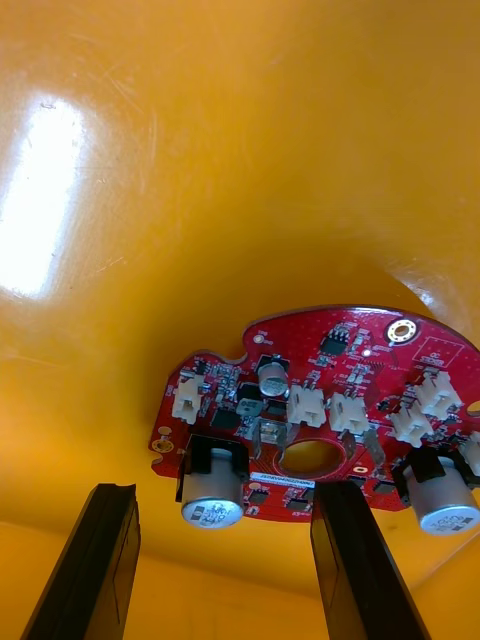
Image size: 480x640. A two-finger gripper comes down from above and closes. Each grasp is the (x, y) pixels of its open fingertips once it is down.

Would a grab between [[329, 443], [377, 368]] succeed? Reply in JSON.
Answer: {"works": true}

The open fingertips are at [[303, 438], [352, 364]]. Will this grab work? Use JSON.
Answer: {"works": true}

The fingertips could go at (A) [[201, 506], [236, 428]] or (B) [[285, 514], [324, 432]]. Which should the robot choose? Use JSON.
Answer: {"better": "A", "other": "misses"}

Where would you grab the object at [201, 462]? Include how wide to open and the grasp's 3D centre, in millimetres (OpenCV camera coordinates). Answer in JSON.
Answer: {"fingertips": [[139, 460], [280, 478]], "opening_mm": 40, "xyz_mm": [-5, 44, 108]}

